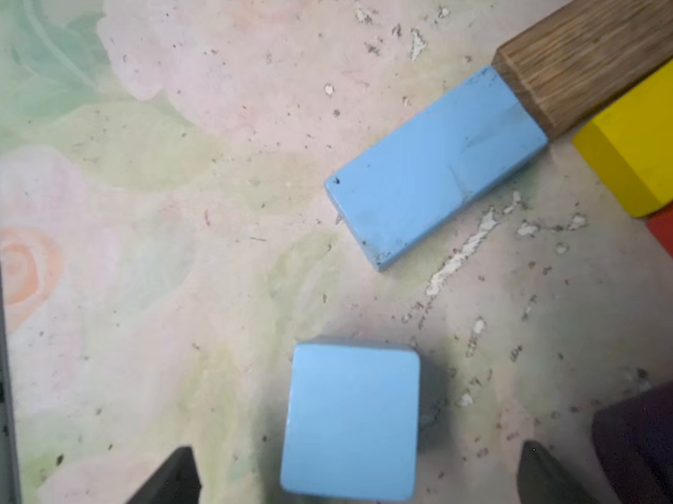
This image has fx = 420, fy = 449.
The blue cube at (355, 383) is roughly 29 mm across.
The breadth of the blue brick at (471, 140) is about 28 mm.
The estimate for the length of the blue brick at (471, 140) is 60 mm.
The blue brick at (471, 140) lies at a distance from the blue cube at (355, 383) of about 70 mm.
Measured from the camera, the blue cube at (355, 383) is 96 mm away.
From the look of it, the blue brick at (471, 140) is 120 mm from the camera.
